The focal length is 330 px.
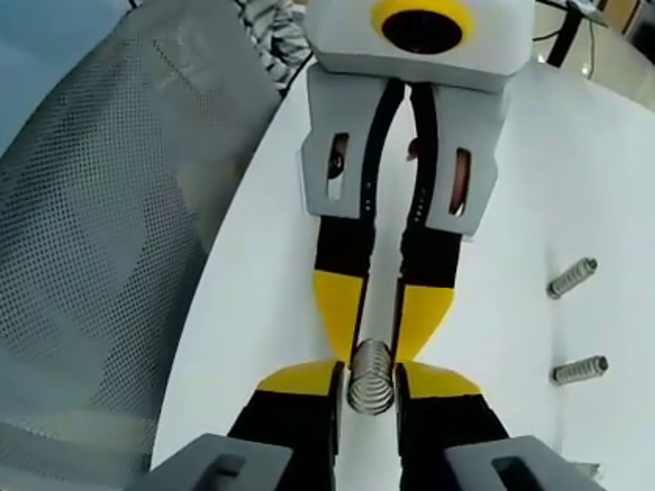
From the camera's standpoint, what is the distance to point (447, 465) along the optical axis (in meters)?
0.052

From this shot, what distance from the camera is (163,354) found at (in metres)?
0.248

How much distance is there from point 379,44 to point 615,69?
137.89 inches

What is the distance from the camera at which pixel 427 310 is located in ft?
0.416

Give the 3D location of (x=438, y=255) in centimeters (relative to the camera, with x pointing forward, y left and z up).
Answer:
(12.3, -4.3, -0.4)

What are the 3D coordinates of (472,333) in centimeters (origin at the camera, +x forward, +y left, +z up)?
(22.4, -10.6, -6.8)

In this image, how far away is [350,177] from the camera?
12.5 cm

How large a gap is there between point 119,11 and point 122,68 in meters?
0.047

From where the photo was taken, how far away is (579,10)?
253mm

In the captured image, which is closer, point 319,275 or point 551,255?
point 319,275

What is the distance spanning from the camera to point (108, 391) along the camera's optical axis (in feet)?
0.650

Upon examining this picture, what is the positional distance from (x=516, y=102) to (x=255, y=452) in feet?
1.491

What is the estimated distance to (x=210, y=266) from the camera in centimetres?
25.6

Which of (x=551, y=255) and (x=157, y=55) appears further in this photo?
(x=551, y=255)

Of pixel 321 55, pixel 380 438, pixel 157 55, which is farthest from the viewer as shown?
pixel 157 55

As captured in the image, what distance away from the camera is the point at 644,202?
276 millimetres

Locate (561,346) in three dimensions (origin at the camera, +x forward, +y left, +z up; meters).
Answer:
(0.212, -0.187, -0.087)

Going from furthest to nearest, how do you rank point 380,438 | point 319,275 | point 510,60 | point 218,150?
point 218,150 → point 380,438 → point 319,275 → point 510,60

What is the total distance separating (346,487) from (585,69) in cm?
301.4

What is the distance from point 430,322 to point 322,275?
1.88 inches

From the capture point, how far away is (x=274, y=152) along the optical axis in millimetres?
310

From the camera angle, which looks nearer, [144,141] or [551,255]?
[144,141]

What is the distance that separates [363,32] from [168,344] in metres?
0.270
